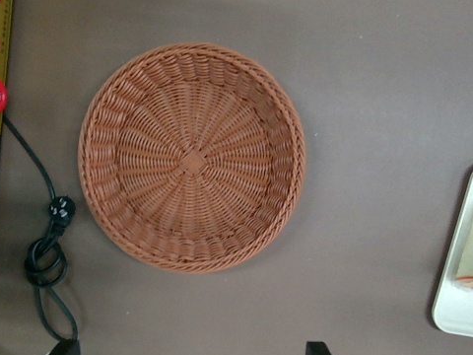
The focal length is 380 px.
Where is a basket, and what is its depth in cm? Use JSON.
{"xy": [192, 158], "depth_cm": 53.3}
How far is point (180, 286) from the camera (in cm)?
57.7
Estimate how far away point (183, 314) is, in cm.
58.4
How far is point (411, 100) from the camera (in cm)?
53.0
